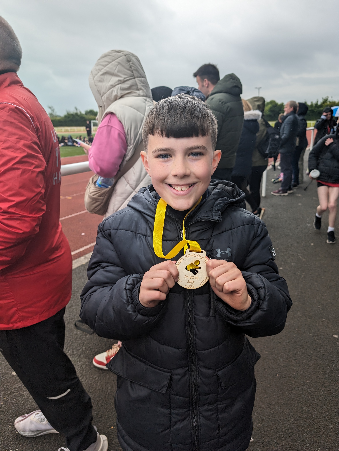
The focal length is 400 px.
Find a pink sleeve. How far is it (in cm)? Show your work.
Location: (108, 147)
Endpoints: (102, 176), (114, 114)
Apparent span = √((114 − 102)² + (176 − 114)²) = 63 px
True span ≈ 28.0 cm
Distance = focal length × true span / apparent span = 400 × 28.0 / 63 = 177.8 cm
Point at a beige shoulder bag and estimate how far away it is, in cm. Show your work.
Location: (105, 194)
Endpoints: (87, 209), (142, 144)
Apparent span = √((142 − 87)² + (209 − 144)²) = 85 px
True span ≈ 41.4 cm
Distance = focal length × true span / apparent span = 400 × 41.4 / 85 = 194.8 cm
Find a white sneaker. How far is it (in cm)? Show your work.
Location: (34, 425)
Endpoints: (14, 422), (58, 432)
Apparent span = √((58 − 14)² + (432 − 422)²) = 45 px
True span ≈ 18.9 cm
Distance = focal length × true span / apparent span = 400 × 18.9 / 45 = 168.0 cm
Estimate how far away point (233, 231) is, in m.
1.20
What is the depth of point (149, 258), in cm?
119.6
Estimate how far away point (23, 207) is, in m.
1.20
